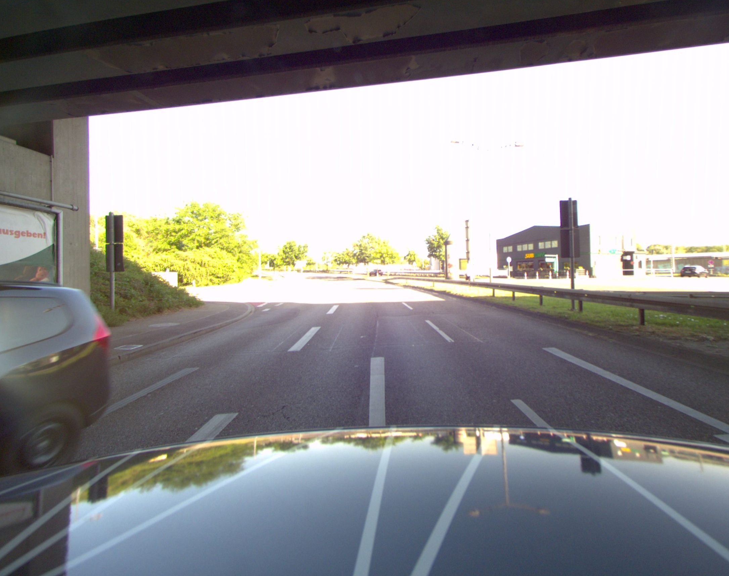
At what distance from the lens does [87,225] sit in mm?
9271

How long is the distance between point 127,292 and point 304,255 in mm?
45170

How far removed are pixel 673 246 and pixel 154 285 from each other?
77052 millimetres

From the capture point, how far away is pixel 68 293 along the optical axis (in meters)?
8.76

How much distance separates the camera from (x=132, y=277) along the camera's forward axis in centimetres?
1471

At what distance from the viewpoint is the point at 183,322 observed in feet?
37.4

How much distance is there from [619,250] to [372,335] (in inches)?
1887

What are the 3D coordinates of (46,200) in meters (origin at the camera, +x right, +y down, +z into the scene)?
(-7.68, -2.17, 8.20)

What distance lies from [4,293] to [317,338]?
6624 millimetres

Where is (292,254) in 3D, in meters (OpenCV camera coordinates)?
(-12.44, -6.08, 55.80)

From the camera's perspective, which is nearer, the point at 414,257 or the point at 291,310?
the point at 291,310

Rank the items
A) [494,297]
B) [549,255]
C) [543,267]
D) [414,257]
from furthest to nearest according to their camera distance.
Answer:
[414,257]
[543,267]
[549,255]
[494,297]

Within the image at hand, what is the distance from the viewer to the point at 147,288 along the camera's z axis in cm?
1424

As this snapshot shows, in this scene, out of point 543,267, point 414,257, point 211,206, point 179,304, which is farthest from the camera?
point 414,257

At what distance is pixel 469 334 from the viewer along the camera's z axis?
7.65 meters

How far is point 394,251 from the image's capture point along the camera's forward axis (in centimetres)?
5008

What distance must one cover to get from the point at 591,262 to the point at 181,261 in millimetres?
55154

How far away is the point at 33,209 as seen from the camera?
25.9 feet

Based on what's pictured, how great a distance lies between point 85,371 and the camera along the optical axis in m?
3.09

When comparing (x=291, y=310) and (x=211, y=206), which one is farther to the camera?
(x=211, y=206)

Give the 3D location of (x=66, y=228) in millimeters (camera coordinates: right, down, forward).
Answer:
(-7592, -1553, 8636)

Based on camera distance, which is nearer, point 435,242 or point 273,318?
point 273,318

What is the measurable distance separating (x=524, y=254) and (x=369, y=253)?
2781 cm
